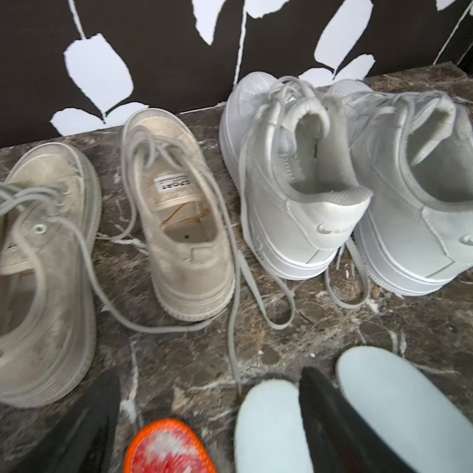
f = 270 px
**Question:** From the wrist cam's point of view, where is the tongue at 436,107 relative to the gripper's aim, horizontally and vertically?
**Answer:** 18.8 centimetres to the right, 7.3 centimetres up.

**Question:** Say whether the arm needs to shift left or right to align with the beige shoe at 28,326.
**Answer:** Left.

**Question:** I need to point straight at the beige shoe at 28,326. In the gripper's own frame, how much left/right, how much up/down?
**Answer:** 11.3 centimetres to the left, 4.2 centimetres down.

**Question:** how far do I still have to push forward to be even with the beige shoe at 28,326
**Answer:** 6.4 centimetres.

